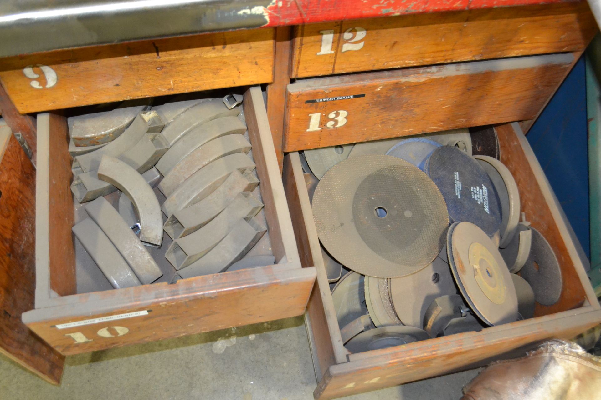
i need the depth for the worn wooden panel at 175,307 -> Around 79.4cm.
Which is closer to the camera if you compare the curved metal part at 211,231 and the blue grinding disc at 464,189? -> Should be the curved metal part.
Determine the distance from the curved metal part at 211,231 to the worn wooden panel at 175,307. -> Roughly 14.2cm.
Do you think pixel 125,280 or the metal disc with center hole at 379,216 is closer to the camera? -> The nearer one is pixel 125,280.
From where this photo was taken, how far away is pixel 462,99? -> About 100.3cm from the camera.
